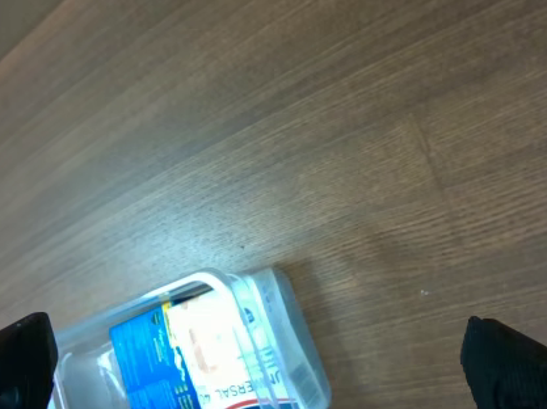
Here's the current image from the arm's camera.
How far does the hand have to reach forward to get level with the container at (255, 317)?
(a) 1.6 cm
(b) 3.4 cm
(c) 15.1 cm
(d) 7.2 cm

(c) 15.1 cm

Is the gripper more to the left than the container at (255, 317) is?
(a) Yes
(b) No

(b) No

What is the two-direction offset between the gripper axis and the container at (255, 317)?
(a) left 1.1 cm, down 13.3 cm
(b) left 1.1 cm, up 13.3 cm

(a) left 1.1 cm, down 13.3 cm

